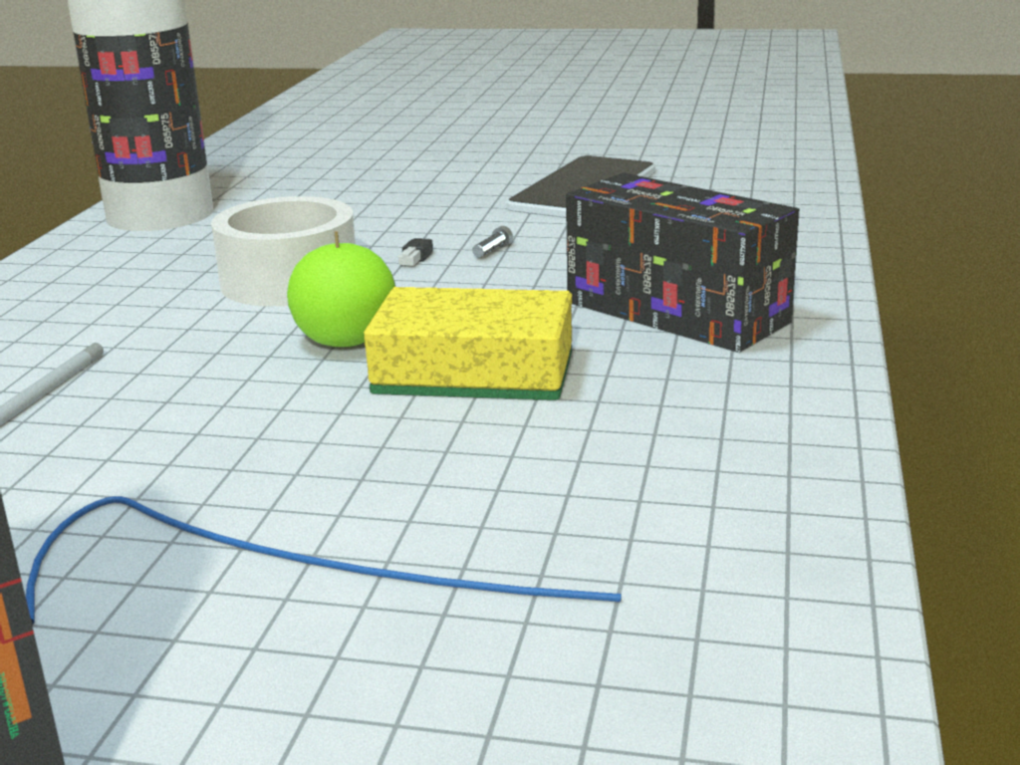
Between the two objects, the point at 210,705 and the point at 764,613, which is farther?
the point at 764,613

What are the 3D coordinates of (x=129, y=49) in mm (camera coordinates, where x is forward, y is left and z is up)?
(960, 290, 254)

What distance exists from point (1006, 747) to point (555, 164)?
918 millimetres

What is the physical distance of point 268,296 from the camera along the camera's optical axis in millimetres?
856

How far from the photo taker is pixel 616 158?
1.142 metres

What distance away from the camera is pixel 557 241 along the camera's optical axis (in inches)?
37.91

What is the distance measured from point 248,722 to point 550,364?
0.293m

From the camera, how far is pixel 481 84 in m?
1.495

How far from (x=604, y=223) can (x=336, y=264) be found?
172 millimetres

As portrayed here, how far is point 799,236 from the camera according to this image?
0.955 metres

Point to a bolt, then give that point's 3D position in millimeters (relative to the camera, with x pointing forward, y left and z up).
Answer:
(493, 241), at (936, 12, 105)

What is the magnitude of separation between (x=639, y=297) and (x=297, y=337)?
0.221 meters

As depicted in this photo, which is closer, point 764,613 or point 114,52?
point 764,613

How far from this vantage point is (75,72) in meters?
5.599

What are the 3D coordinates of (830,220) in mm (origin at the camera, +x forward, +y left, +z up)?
(987, -251, 127)

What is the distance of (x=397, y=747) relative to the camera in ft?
1.496

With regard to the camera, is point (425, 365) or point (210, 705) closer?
point (210, 705)

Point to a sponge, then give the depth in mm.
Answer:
[470,343], 702 mm

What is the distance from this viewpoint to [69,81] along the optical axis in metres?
5.418
